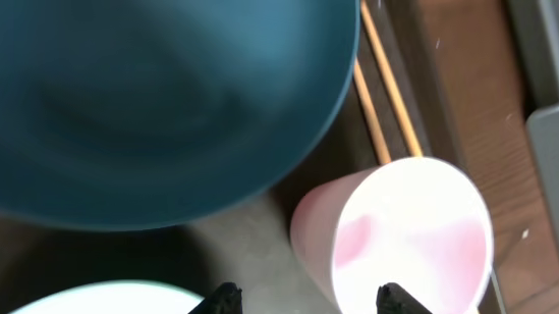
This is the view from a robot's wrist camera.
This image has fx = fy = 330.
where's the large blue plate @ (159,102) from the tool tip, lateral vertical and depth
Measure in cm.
7.8 to the left, 3.4 up and 10.5 forward
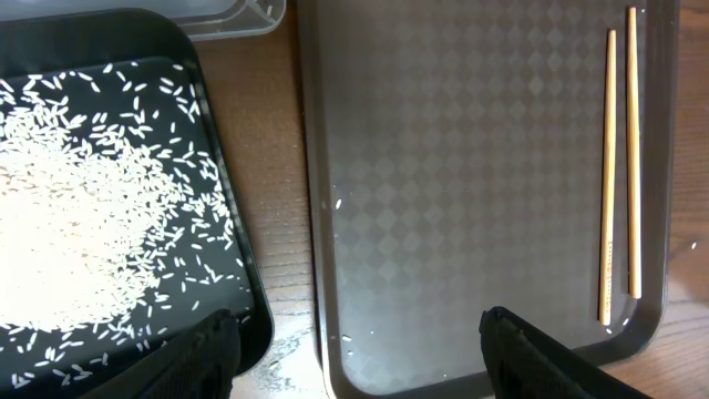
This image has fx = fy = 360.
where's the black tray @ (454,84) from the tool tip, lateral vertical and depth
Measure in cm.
6.8 to the right, 3.4 up and 19.0 forward
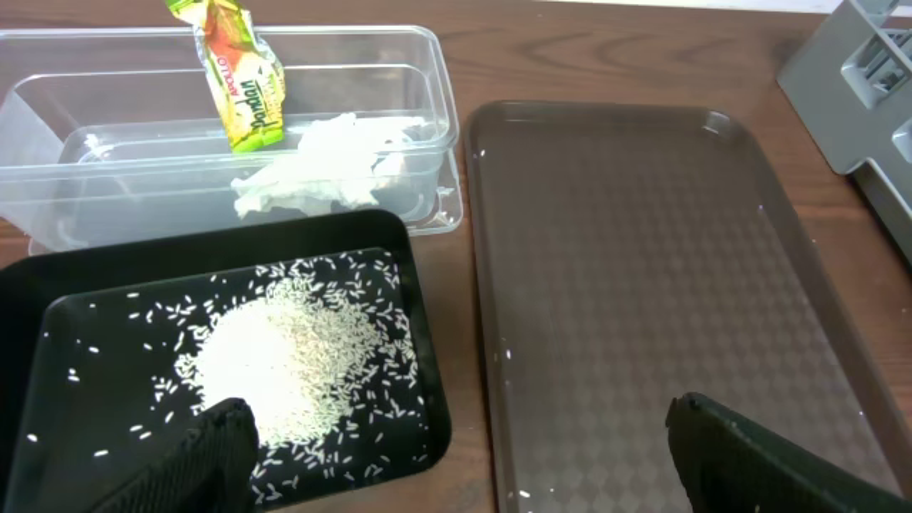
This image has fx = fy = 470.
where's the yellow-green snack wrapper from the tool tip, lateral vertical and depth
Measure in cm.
16.9 to the left, 4.2 up and 31.7 forward
